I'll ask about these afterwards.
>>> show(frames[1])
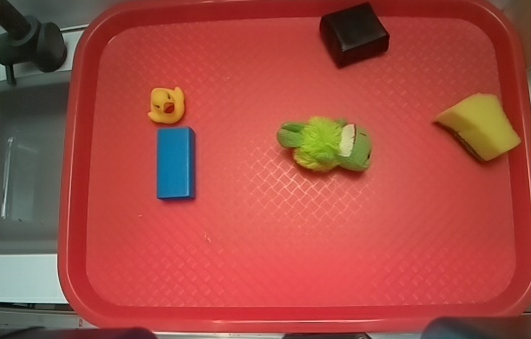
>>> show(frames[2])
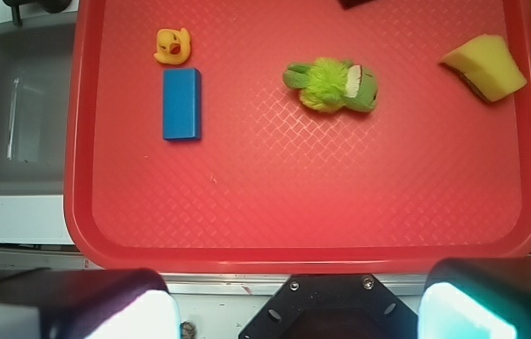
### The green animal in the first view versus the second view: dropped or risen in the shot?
dropped

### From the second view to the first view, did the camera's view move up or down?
up

